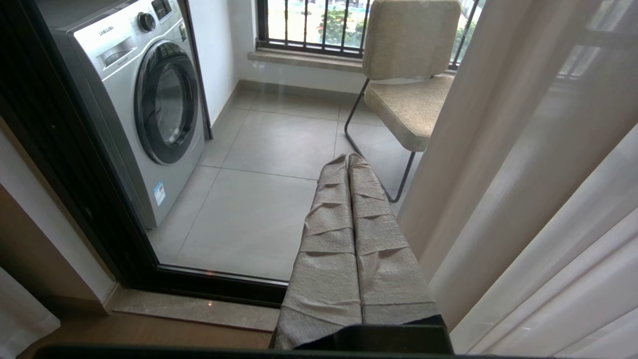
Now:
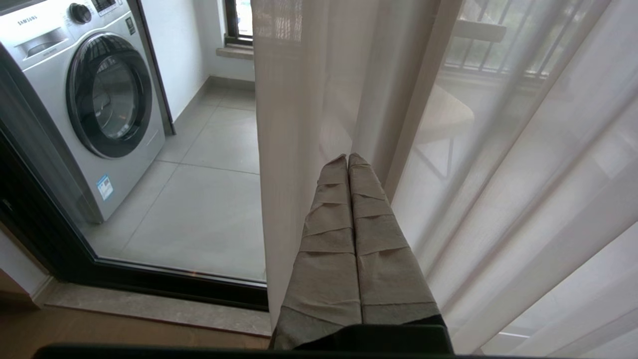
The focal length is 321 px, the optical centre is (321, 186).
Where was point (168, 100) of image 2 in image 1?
[207, 105]
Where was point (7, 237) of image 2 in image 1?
[85, 244]
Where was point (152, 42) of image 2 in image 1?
[196, 48]
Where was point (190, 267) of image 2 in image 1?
[246, 271]
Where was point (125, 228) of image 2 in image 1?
[177, 233]
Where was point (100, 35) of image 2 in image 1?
[161, 43]
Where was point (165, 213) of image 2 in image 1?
[214, 218]
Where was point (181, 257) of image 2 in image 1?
[236, 261]
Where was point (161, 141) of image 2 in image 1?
[201, 146]
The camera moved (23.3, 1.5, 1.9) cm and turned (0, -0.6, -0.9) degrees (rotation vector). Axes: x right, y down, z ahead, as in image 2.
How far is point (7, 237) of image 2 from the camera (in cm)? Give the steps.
Same point in image 1: (85, 244)
Lens distortion: small
Corrected for the turn = (85, 244) rotated by (0, 0.6, 0.9) degrees = (89, 240)
Disparity in x = 89 − 7 = 82 px
Pixels from centre = 89 − 321 = -232 px
Depth = (focal length × move right − pixels from centre × move ahead) / disparity = (321 × 23.3 − (-232) × 1.9) / 82 = (7479.3 − (-440.8)) / 82 = 7920.1 / 82 = 96.6 cm
